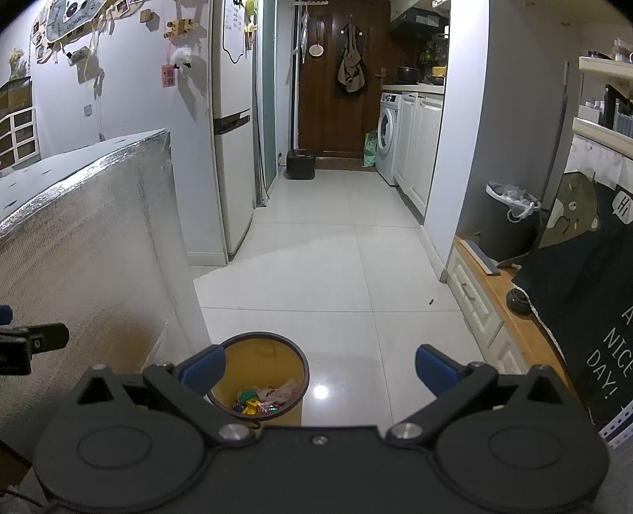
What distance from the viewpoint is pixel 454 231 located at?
125.8cm

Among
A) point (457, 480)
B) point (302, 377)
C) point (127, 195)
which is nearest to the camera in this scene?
point (457, 480)

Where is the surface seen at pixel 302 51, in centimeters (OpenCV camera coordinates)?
(-20.0, -212.4, 221.3)

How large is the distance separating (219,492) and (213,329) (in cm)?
114.2

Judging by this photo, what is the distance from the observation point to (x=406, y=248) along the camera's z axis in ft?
5.381

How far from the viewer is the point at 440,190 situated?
1.417 meters

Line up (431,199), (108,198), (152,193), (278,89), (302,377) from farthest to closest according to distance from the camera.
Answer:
(278,89) > (431,199) > (302,377) > (152,193) > (108,198)

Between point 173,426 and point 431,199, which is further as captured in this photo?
point 431,199

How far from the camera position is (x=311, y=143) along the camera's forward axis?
3.038m

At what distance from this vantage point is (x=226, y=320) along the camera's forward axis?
3.724 ft

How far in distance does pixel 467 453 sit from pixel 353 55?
3.362 metres

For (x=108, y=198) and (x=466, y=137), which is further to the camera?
(x=466, y=137)

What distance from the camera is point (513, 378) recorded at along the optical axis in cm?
7.8

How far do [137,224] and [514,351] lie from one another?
107.6cm

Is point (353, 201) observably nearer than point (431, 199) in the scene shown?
No

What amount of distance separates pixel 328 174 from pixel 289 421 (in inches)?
99.14

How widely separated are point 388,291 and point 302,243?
0.587 m

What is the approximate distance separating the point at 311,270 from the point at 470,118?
1.033 m

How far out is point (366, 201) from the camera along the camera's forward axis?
220.3 cm

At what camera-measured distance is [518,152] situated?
3.137 ft

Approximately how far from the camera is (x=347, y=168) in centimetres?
293.0

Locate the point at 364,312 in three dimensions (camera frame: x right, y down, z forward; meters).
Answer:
(0.168, 0.160, 1.202)

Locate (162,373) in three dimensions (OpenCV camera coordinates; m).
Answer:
(-0.052, 0.032, 0.081)
